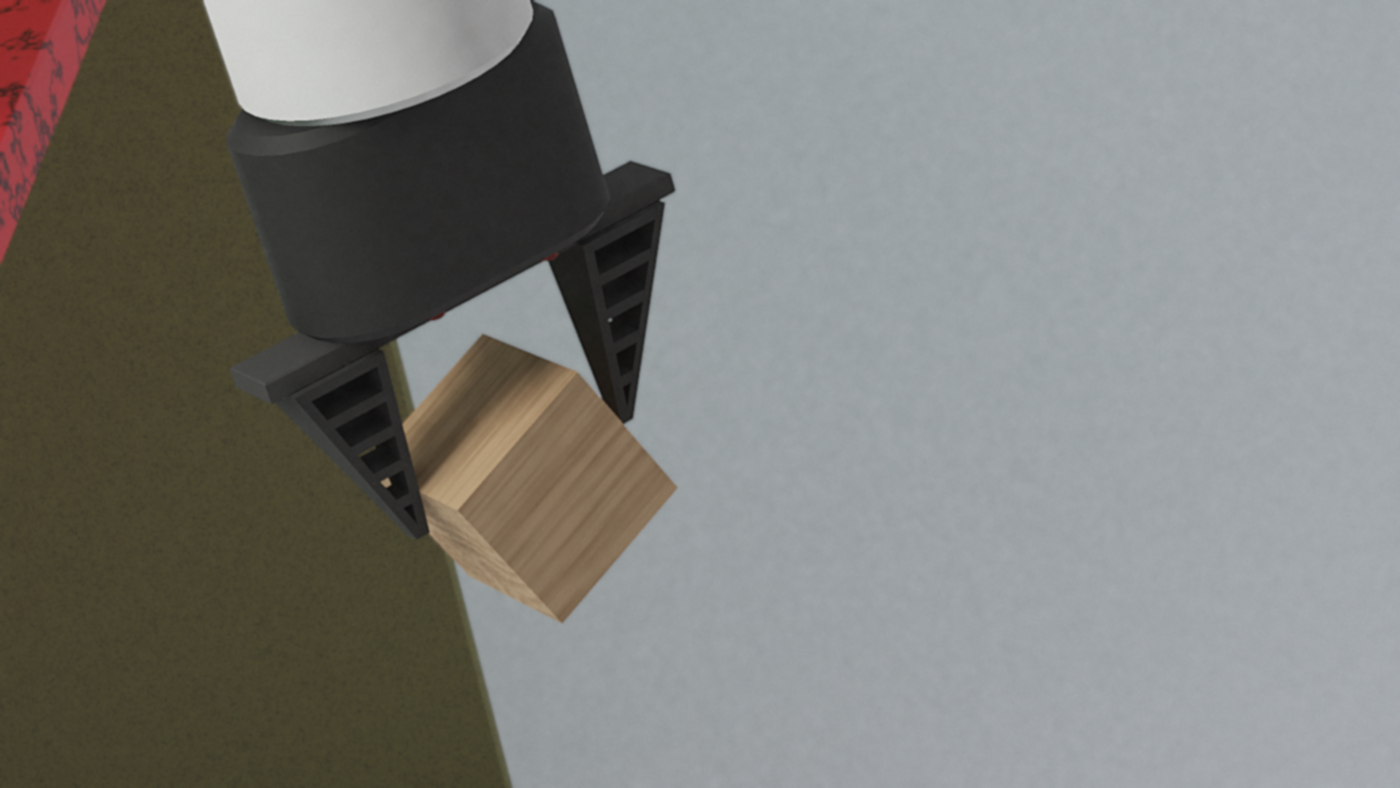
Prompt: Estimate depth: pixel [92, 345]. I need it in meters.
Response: 2.12

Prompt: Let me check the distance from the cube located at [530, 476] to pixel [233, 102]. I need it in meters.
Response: 1.16

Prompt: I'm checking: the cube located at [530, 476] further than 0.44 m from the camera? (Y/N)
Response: Y

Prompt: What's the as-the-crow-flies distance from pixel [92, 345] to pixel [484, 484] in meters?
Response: 1.25

